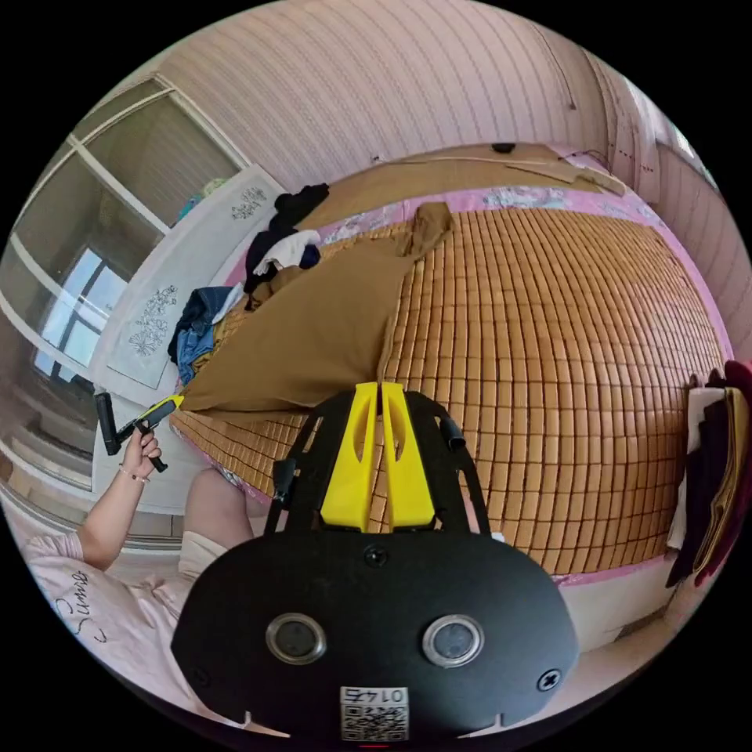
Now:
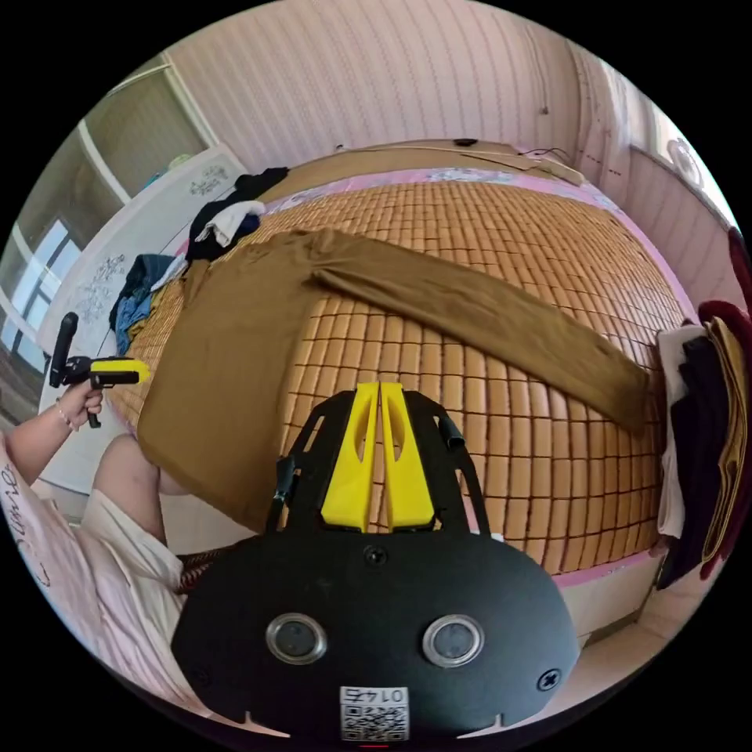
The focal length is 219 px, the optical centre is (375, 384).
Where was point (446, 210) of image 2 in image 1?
[513, 246]
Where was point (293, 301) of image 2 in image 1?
[393, 355]
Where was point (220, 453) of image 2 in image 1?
hidden
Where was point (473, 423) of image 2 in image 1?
[553, 465]
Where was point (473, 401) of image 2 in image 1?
[554, 449]
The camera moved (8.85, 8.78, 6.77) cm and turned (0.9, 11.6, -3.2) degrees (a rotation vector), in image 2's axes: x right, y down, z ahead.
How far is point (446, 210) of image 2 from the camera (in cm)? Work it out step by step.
Match in image 1: (513, 246)
Lens distortion: too large to triangulate
Depth ≈ 37.1 cm
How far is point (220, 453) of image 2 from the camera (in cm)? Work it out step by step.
Match in image 1: hidden, so can't triangulate
Depth ≈ 24.7 cm
